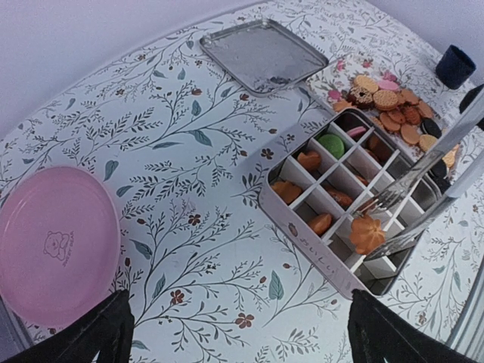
how much do we translate the arm in the plane perpendicular to the gripper's axis to target the round golden cookie at pixel (386,100)
(A) 248 millimeters right; 44 millimeters down (B) 248 millimeters left; 44 millimeters down (C) 248 millimeters right; 44 millimeters up (D) 248 millimeters left; 44 millimeters up
Answer: C
how far ahead of the gripper tips is the round golden cookie at pixel (386,100) along its axis
(A) 499 millimeters (B) 155 millimeters (C) 337 millimeters (D) 228 millimeters
Answer: C
Is the pink plate at pixel (59,224) right of the gripper or left of it?
(A) left (B) right
Answer: A
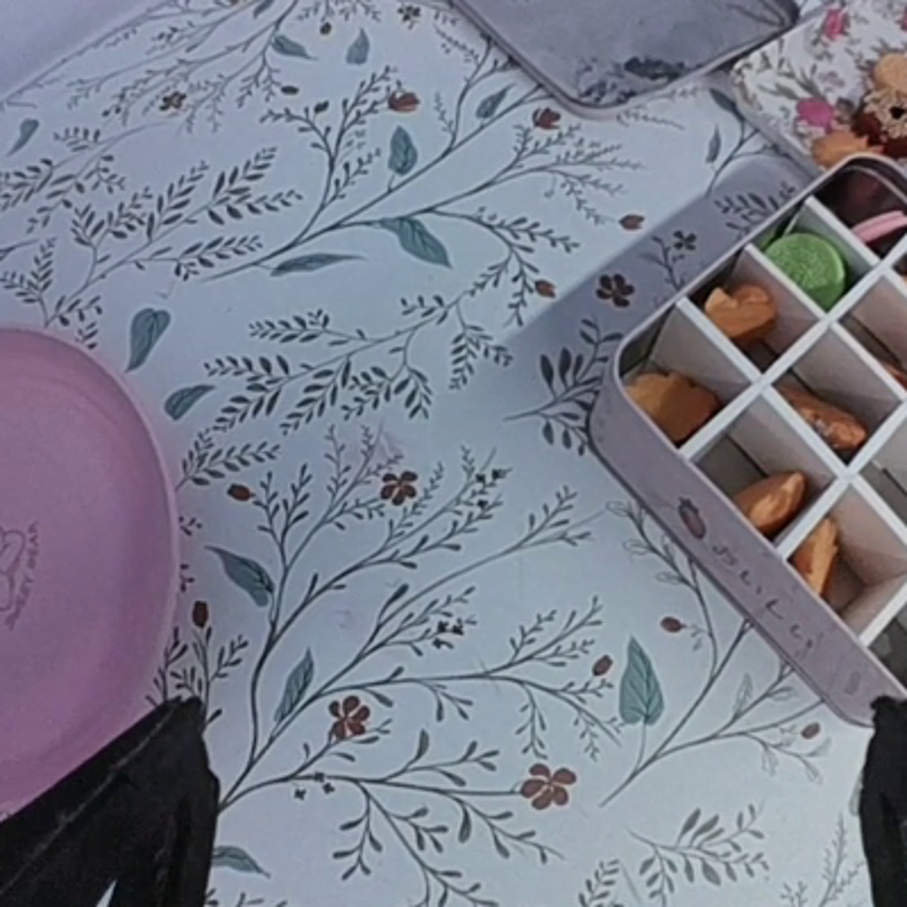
how far ahead of the gripper tips is the pink plate at pixel (1,538) along its axis
(A) 142 millimeters (B) 352 millimeters (C) 90 millimeters (D) 224 millimeters
Answer: A
Is the pink plate at pixel (1,538) right of the gripper or left of it?
(A) left (B) right
Answer: A
